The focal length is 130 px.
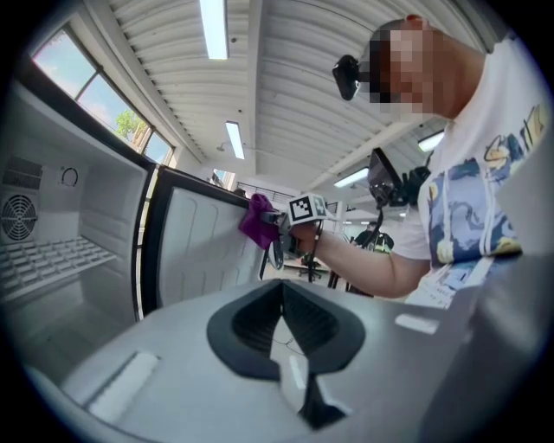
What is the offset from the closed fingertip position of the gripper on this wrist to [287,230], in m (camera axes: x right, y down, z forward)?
(0.015, -0.018, 0.212)

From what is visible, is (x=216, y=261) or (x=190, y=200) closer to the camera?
(x=190, y=200)

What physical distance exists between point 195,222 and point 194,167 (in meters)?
4.052

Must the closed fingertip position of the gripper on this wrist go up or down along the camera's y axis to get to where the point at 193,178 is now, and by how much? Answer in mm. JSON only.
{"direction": "up", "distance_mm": 136}

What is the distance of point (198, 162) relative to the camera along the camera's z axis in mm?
3400

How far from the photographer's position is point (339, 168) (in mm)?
2469

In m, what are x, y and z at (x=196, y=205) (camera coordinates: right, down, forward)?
(-0.193, -0.025, 0.273)

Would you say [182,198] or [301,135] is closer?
[182,198]

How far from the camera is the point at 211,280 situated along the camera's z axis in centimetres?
31.7

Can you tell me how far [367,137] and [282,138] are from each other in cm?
147.9

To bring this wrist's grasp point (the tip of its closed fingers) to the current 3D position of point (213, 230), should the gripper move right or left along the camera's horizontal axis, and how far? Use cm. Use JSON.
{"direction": "left", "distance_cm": 17.8}

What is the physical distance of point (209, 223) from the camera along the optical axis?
0.305 meters

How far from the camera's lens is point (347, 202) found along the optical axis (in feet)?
13.074

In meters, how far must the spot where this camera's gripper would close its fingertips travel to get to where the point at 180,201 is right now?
0.268

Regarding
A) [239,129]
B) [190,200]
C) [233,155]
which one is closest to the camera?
[190,200]

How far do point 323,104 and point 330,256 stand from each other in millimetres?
1912

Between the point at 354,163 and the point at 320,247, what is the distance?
8.149ft

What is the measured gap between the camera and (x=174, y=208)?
9.03 inches

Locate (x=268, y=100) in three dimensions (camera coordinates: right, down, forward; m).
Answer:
(-0.139, -1.601, 1.443)

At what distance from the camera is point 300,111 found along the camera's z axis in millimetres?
1535

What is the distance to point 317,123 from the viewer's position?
5.524 ft

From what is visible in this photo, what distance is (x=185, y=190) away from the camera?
246 mm

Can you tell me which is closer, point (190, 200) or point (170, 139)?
point (190, 200)

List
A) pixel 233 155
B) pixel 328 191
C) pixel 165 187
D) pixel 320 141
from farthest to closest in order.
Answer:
pixel 328 191 → pixel 233 155 → pixel 320 141 → pixel 165 187

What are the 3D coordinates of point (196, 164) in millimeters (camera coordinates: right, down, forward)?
(-2444, -1540, 3358)

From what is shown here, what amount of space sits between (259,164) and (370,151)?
9.171 feet

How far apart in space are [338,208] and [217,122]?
414.7 cm
